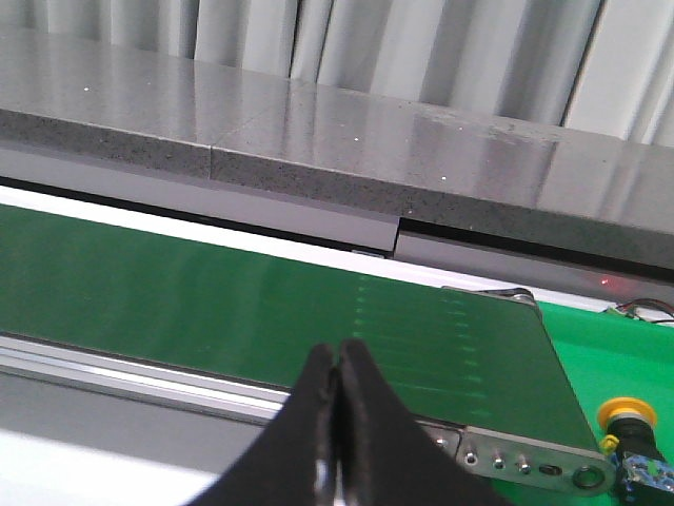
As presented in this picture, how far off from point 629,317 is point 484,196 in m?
0.193

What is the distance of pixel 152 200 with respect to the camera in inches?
24.48

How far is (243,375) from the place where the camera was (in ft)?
0.946

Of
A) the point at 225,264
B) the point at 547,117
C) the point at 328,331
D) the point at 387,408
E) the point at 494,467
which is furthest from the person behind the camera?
the point at 547,117

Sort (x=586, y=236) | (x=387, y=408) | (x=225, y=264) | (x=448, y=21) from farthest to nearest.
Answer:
(x=448, y=21) → (x=586, y=236) → (x=225, y=264) → (x=387, y=408)

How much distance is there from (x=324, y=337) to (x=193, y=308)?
8.8 centimetres

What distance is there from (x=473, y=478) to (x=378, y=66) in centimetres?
115.1

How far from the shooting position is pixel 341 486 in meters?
0.097

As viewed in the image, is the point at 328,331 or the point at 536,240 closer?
the point at 328,331

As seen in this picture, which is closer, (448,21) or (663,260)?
(663,260)

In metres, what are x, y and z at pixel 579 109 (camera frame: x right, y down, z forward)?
(0.524, -0.280, 1.113)

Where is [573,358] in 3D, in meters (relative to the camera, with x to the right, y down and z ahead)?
(0.220, 0.108, 0.479)

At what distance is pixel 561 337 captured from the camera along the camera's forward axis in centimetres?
49.8

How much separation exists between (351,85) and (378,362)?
0.930m

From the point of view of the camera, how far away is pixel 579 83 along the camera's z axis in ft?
3.605

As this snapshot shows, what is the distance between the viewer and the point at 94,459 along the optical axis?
31.0 centimetres

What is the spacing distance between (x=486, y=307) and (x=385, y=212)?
0.682 ft

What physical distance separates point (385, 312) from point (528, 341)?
0.102 m

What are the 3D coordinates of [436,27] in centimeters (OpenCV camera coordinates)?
(20.6, -42.6, 104.4)

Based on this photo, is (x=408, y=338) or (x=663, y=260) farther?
(x=663, y=260)

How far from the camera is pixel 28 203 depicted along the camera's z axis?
23.30 inches

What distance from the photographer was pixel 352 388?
0.091m

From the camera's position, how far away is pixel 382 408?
0.275ft
